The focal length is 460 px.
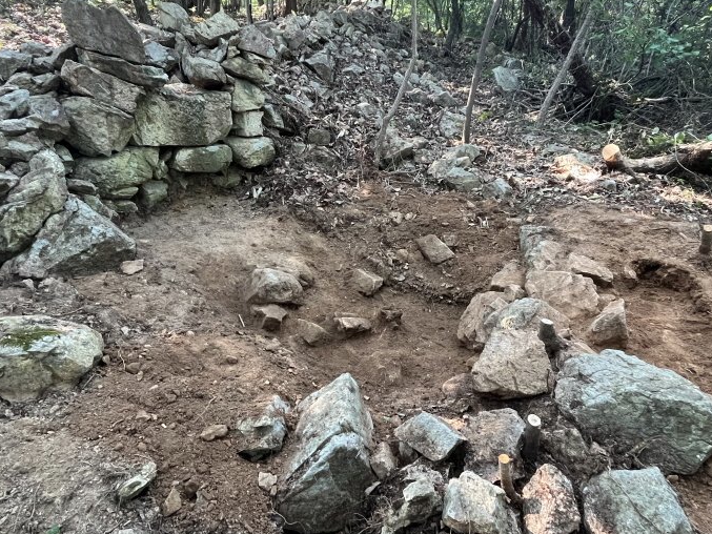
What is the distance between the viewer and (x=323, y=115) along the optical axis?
661 centimetres

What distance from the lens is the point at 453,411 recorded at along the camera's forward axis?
107 inches

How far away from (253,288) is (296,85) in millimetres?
4027

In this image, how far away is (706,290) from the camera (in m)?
3.45

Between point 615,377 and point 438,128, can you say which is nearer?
point 615,377

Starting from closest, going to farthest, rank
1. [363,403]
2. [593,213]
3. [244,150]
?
[363,403], [593,213], [244,150]

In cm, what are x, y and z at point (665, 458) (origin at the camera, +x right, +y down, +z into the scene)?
(149, 92, 227)

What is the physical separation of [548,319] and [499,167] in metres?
3.46

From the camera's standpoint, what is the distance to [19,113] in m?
4.13

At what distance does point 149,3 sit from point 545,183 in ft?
32.0

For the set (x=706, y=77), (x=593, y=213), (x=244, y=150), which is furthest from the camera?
(x=706, y=77)

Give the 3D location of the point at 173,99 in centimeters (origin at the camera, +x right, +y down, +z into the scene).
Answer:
(-206, -190, 504)

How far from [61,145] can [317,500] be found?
422cm

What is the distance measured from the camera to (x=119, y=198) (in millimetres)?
4757

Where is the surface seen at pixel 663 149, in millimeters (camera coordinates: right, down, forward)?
(3898, -1506, 5791)

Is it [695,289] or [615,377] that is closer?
[615,377]

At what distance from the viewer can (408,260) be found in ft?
15.2

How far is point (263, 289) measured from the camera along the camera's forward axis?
3.90 meters

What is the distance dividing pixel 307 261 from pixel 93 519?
2.93 m

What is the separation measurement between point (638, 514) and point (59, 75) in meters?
5.69

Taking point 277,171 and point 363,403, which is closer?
point 363,403

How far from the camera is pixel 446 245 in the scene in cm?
474

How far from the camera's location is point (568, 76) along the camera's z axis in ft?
27.4
